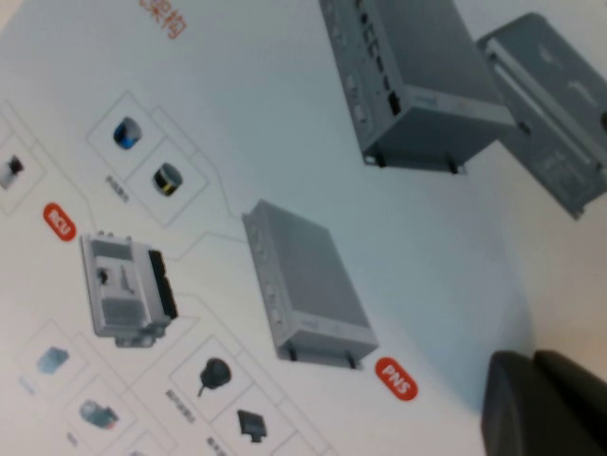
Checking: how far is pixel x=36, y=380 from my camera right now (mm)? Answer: 160mm
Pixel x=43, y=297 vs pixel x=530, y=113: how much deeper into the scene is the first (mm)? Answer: 29mm
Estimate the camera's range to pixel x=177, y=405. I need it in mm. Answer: 150mm
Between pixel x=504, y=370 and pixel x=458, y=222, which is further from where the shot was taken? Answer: pixel x=458, y=222
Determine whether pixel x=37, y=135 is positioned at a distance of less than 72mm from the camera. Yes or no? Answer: no
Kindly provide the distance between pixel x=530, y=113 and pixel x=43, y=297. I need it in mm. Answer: 133mm
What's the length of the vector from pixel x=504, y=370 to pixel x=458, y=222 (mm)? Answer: 38mm
